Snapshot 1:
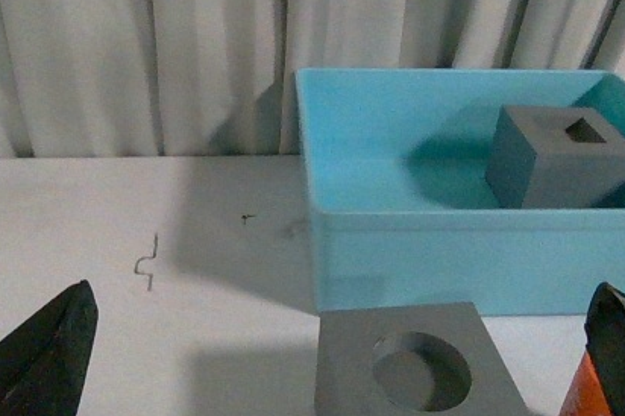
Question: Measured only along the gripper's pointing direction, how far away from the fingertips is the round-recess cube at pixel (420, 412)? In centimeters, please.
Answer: 11 centimeters

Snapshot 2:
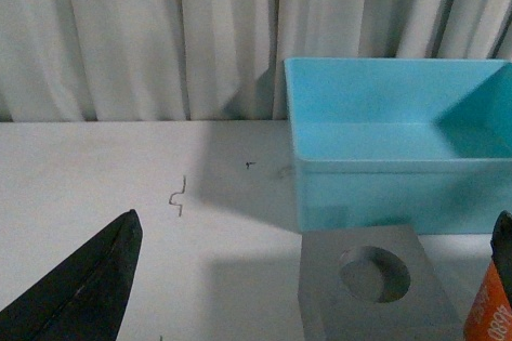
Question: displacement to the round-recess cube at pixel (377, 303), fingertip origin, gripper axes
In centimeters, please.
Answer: 6 centimeters to the right; 17 centimeters down; 11 centimeters forward

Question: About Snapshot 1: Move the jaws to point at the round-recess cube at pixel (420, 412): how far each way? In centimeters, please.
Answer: 6 centimeters to the right; 18 centimeters down

